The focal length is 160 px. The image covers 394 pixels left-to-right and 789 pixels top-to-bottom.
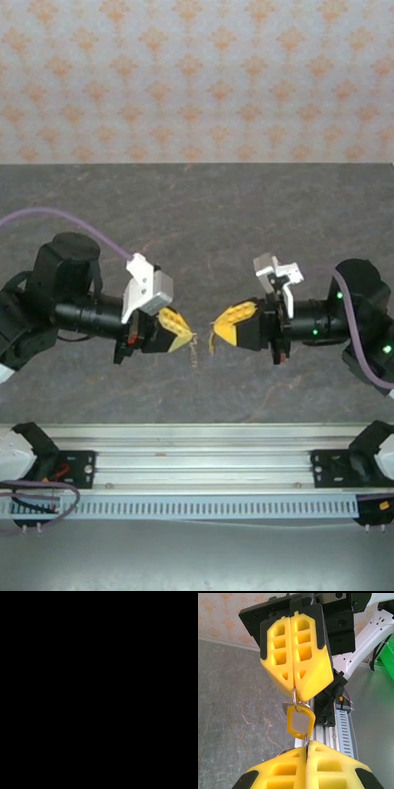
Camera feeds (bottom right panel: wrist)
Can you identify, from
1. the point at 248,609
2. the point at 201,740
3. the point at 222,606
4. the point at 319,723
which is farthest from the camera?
the point at 222,606

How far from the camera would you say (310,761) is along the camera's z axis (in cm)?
6.7

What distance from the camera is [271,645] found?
0.400 ft

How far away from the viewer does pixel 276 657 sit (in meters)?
0.121

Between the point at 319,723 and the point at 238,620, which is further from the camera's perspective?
the point at 238,620

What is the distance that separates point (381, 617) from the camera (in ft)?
1.325

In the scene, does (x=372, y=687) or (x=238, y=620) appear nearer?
(x=372, y=687)

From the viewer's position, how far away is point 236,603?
25.83 inches

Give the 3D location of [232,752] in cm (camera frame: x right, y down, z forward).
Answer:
(-15.5, 15.1, 40.1)

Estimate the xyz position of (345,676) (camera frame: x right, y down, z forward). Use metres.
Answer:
(0.137, -0.041, 0.434)

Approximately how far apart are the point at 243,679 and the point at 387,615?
1.549 feet

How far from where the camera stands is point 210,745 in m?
0.403

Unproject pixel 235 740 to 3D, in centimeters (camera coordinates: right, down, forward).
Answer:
(-15.6, 12.7, 42.2)

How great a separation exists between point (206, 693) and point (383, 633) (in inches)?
20.88

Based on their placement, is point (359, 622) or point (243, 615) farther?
point (359, 622)

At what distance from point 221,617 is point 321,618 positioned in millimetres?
727

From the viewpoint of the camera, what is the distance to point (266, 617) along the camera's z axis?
0.490 feet

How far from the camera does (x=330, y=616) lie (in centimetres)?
14.9

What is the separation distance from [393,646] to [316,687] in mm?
961

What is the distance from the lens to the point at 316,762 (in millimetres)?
66

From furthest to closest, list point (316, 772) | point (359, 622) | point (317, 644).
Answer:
point (359, 622) → point (317, 644) → point (316, 772)

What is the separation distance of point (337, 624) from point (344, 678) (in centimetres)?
29.5

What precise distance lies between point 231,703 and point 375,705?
50.8 cm
